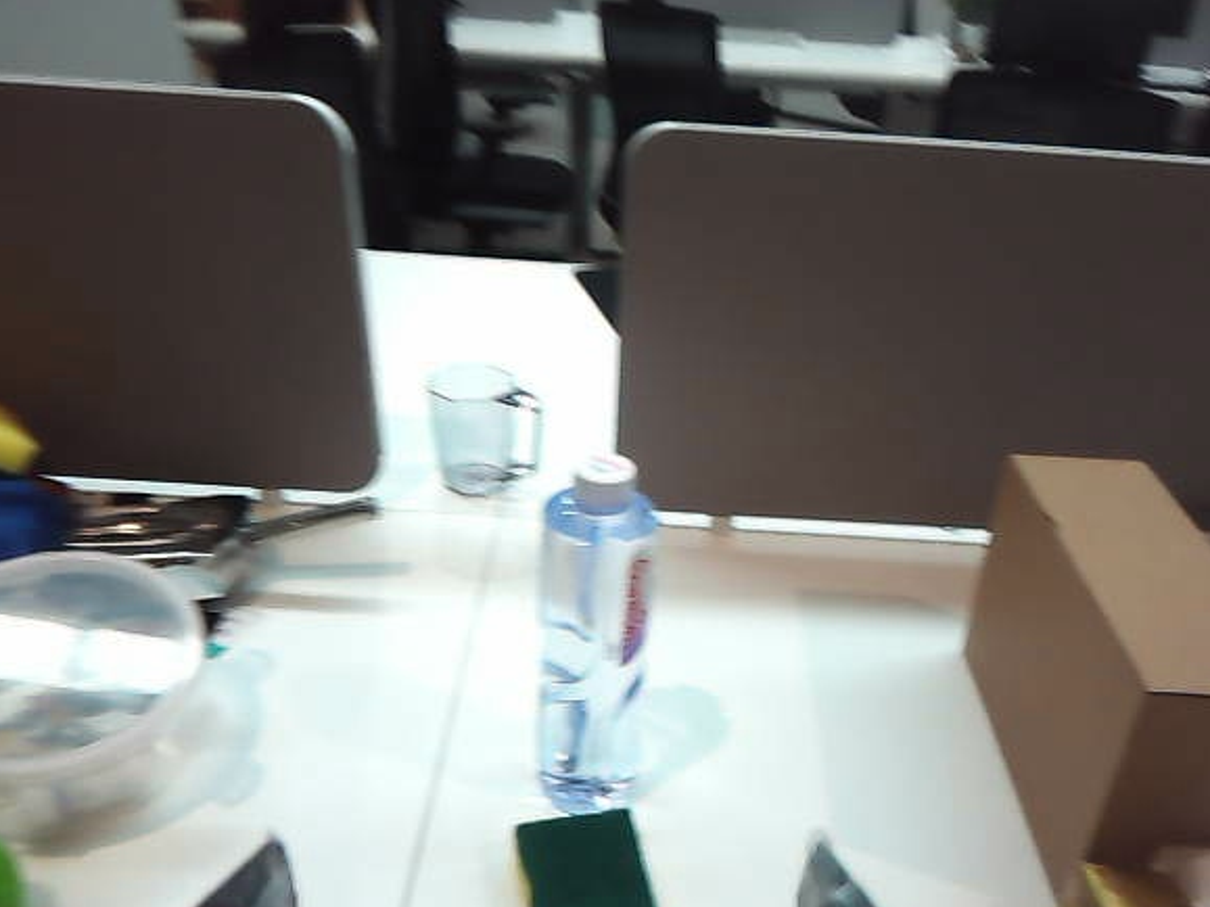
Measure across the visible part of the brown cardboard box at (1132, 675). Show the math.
Real size ~ 25.0 cm
Opposite edges: (1077, 458), (1175, 843)
Size in the image = sqrt((1175 - 1077)**2 + (843 - 458)**2) = 397 px
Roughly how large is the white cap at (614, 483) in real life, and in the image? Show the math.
Real size ~ 3.1 cm
Opposite edges: (575, 483), (636, 483)
Size in the image = 636 - 575 = 61 px
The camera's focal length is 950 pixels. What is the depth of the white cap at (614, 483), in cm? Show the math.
Distance from the camera = focal length * real size / size in the image = 950 * 3.1 / 61 = 48.3 cm
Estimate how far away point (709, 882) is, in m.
0.550
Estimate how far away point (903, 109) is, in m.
3.526
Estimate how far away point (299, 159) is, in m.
0.669
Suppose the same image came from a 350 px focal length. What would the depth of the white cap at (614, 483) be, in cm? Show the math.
Distance from the camera = focal length * real size / size in the image = 350 * 3.1 / 61 = 17.8 cm
